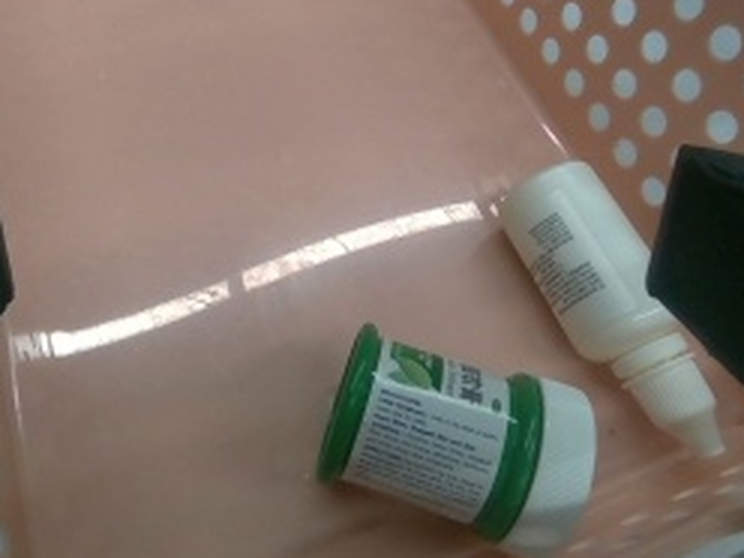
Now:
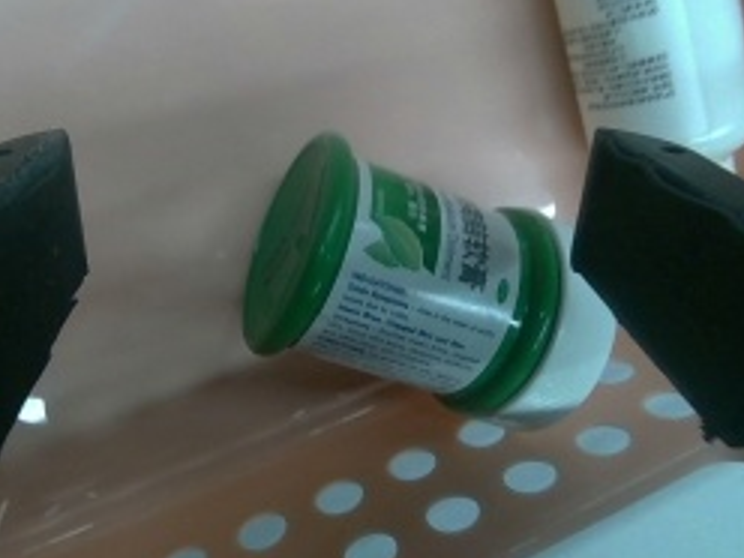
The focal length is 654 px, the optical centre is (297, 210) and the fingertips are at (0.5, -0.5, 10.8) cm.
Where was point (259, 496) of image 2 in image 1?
out of view
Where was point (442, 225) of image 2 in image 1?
[444, 366]
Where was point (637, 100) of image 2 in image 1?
[583, 296]
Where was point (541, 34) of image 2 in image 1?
[518, 281]
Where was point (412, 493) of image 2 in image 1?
out of view
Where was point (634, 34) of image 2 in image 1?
[565, 254]
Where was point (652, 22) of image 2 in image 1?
[572, 244]
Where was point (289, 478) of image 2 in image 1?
out of view
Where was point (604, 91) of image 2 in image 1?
[562, 297]
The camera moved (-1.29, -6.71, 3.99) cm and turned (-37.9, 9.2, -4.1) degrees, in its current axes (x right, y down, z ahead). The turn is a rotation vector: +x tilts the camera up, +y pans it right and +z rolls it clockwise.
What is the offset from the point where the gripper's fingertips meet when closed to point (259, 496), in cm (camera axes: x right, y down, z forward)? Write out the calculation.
Match in image 1: out of view, so can't triangulate
Estimated depth ≈ 12.6 cm
Right of the camera = (x − centre x) × depth / focal length = (259 − 297) × 12.6 / 654 = -0.7 cm
Down from the camera = (y − centre y) × depth / focal length = (496 − 210) × 12.6 / 654 = 5.5 cm
Offset = (right, down, depth) − fingertips = (-0.7, 5.5, 12.6) − (0.5, -0.5, 10.8) = (-1.2, 6.0, 1.8) cm
Between the fingers? no
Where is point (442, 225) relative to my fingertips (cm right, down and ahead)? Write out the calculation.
Match in image 1: (444, 366)
Lens distortion: small
With the camera's turn undone = (444, 366) rotated by (37.9, -9.2, 4.1) degrees = (343, -80)
Disparity in y = -80 − 225 = -305 px
Pixels from centre = -80 − 210 = -290 px
Depth = (focal length × move down − pixels from centre × move ahead) / disparity = (654 × (-6.71) − (-290) × 3.99) / (-305) = (-4388.34 − (-1157.1)) / (-305) = -3231.24 / (-305) = 10.6 cm
Right of the camera = (x − centre x) × depth / focal length = (442 − 297) × 10.6 / 654 = 2.4 cm
Down from the camera = (y − centre y) × depth / focal length = (225 − 210) × 10.6 / 654 = 0.2 cm
Offset = (right, down, depth) − fingertips = (2.4, 0.2, 10.6) − (0.5, -0.5, 10.8) = (1.9, 0.7, -0.2) cm
Between the fingers? yes
